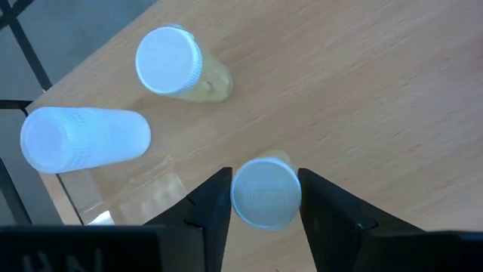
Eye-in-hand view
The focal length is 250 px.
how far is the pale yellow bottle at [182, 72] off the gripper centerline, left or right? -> 3.4 cm left.
